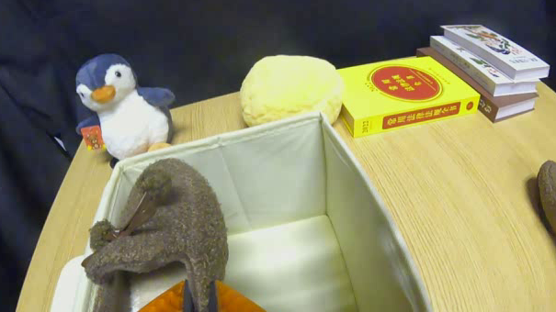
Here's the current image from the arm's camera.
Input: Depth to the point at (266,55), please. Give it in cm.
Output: 66.4 cm.
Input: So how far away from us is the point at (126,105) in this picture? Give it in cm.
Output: 43.4 cm.
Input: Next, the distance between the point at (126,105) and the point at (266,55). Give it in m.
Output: 0.361 m.
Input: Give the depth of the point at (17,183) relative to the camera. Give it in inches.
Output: 24.1 in.
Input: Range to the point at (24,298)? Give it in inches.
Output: 11.2 in.
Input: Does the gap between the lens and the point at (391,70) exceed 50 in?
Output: No.
